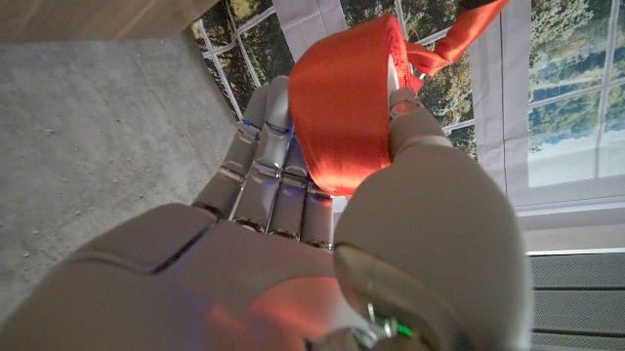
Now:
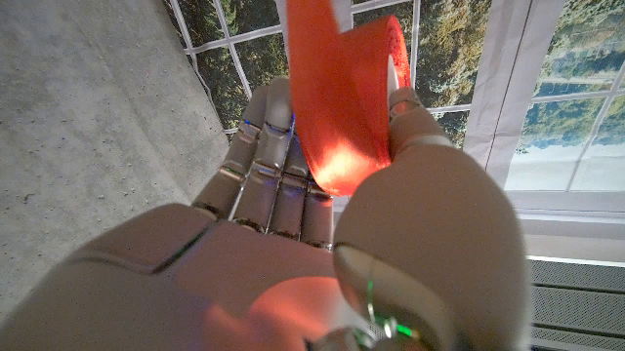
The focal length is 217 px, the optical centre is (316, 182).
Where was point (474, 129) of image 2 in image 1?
[482, 138]
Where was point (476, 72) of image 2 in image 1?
[470, 94]
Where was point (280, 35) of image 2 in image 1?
hidden
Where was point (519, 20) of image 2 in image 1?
[495, 50]
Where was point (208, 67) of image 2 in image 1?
hidden
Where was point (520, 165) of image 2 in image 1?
[537, 162]
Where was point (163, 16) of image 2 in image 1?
[221, 102]
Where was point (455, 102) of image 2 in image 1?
[459, 120]
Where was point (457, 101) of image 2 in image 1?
[461, 119]
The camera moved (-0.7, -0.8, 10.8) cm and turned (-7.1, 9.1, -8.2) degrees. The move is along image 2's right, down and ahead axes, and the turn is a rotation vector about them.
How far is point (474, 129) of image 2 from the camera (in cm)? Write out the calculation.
Same point in image 1: (482, 138)
Lens distortion: small
Corrected for the turn = (482, 138) rotated by (7.1, -9.1, 8.2) degrees = (442, 136)
Parallax in x = 442 - 474 = -32 px
Pixels from centre = 442 - 316 = 126 px
Depth = (focal length × move right - pixels from centre × move ahead) / parallax = (217 × (-0.7) - 126 × 10.8) / (-32) = (-151.9 - 1360.8) / (-32) = -1512.7 / (-32) = 47.3 cm
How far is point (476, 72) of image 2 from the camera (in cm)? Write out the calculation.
Same point in image 1: (470, 94)
Lens distortion: small, but non-square pixels can throw off triangulation
Estimated depth ≈ 42.4 cm
